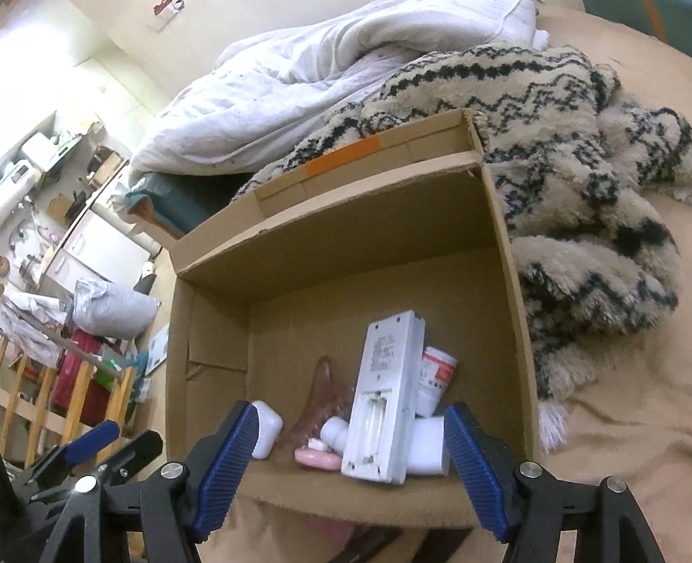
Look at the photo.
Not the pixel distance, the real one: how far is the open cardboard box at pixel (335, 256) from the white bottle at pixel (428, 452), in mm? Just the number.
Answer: 170
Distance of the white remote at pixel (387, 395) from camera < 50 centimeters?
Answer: Yes
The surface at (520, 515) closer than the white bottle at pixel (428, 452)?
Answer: Yes
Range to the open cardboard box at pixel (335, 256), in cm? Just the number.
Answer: 26.8
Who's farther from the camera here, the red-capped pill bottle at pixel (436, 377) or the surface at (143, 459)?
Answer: red-capped pill bottle at pixel (436, 377)
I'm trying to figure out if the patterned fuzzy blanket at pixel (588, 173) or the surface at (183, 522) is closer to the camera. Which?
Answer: surface at (183, 522)
